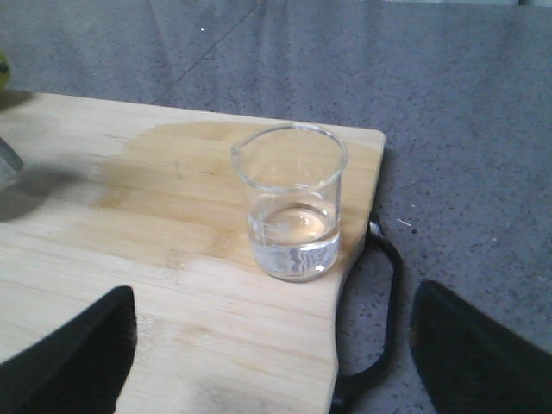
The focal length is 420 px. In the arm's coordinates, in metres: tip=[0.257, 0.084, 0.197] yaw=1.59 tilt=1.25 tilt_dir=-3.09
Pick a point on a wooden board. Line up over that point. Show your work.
Wooden board: pixel (125, 197)
Spot straight below the gripper: (298, 412)
Gap right in the picture ≈ -0.098 m
Gap up in the picture ≈ 0.130 m
Picture right, in the arm's axes = (cos(yaw), sin(yaw)) = (cos(1.59), sin(1.59)) = (-0.019, 1.000)
Picture up, in the arm's axes = (-sin(yaw), cos(yaw)) = (-1.000, -0.019)
Move = gap right * picture right + gap up * picture up = -0.098 * (-0.019, 1.000) + 0.130 * (-1.000, -0.019) = (-0.128, -0.100) m
New position = tip + move = (0.257, 0.084) + (-0.128, -0.100) = (0.129, -0.016) m
Distance to move = sqrt((-0.128)^2 + (-0.100)^2) = 0.162 m
Already lined up (within 0.02 m)? 0.162 >= 0.02, so no
